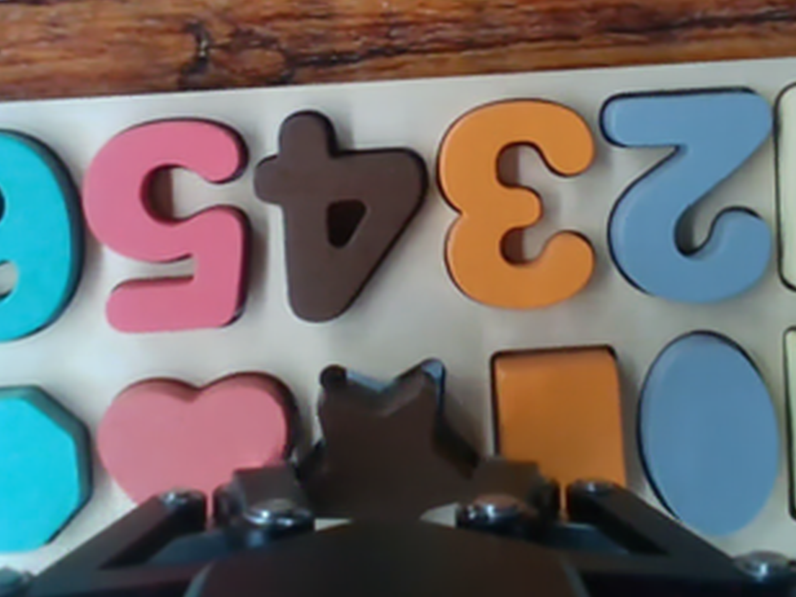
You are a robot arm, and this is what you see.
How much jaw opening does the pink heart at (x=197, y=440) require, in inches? 0.9 in.
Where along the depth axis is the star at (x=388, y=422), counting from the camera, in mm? 219 mm.
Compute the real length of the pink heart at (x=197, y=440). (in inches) 1.7 in.
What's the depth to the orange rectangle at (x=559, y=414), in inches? 9.8 in.
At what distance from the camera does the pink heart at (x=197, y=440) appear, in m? 0.249 m.
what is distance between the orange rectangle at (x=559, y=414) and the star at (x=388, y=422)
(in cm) 4.6 cm.
